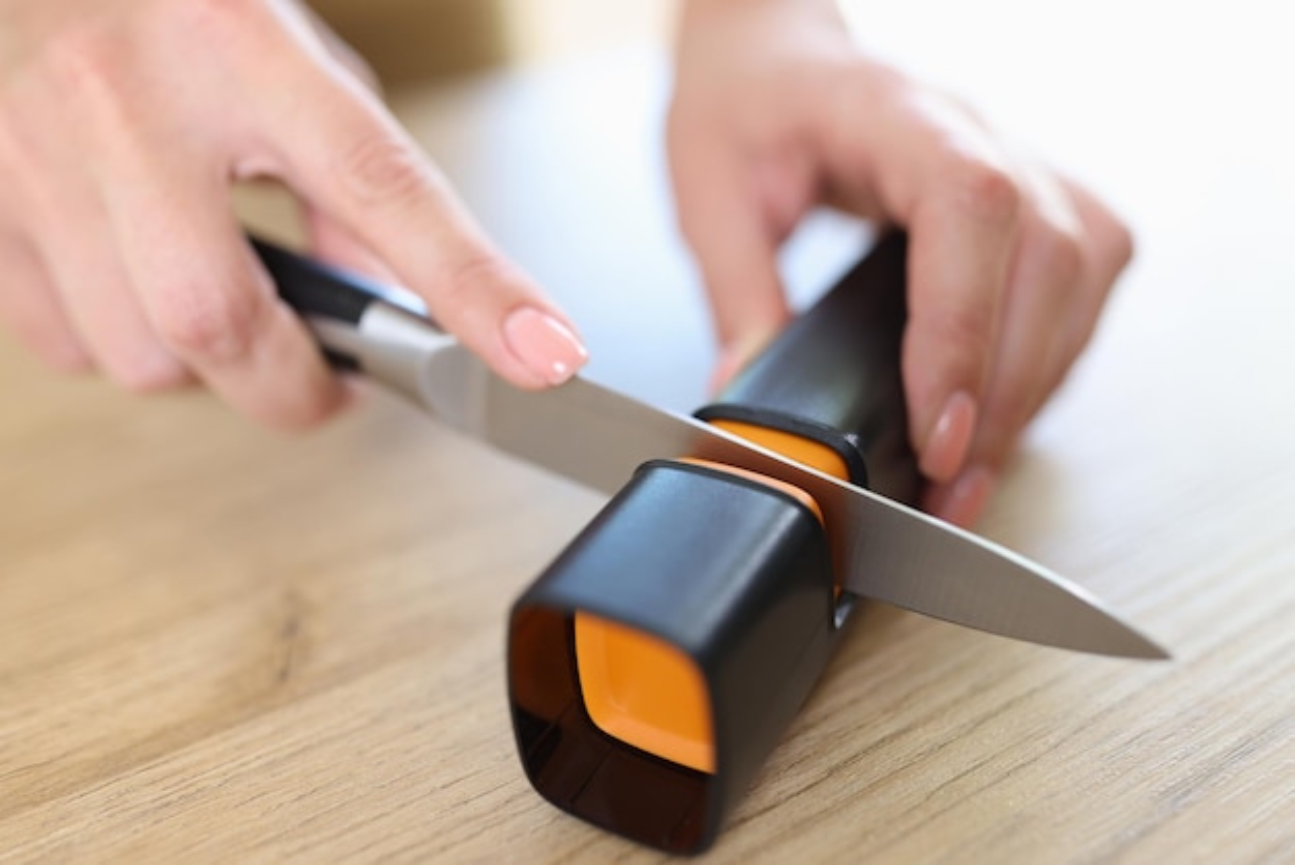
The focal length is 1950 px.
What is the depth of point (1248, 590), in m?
0.43
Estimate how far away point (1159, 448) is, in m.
0.48
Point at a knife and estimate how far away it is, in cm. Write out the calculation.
Location: (648, 431)
Opposite edges: (251, 239), (1163, 654)
Apparent span = √((1163 - 251)² + (654 - 239)²) = 1002 px
Real span ≈ 21.1 cm
Depth = focal length · real span / apparent span = 1950 · 21.1 / 1002 = 41.1 cm
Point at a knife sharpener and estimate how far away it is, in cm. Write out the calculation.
Location: (710, 586)
Opposite edges: (574, 814), (905, 243)
Apparent span = √((905 - 574)² + (814 - 243)²) = 660 px
Real span ≈ 12.3 cm
Depth = focal length · real span / apparent span = 1950 · 12.3 / 660 = 36.3 cm
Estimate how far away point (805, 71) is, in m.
0.50
